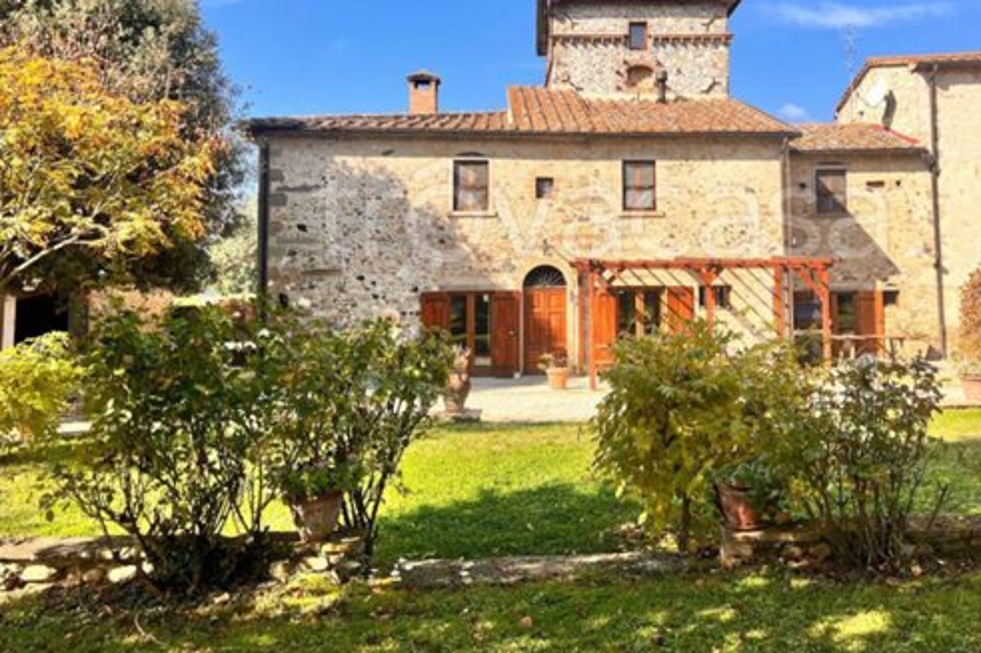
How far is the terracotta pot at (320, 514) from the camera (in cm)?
433.6
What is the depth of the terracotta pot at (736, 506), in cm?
448.8
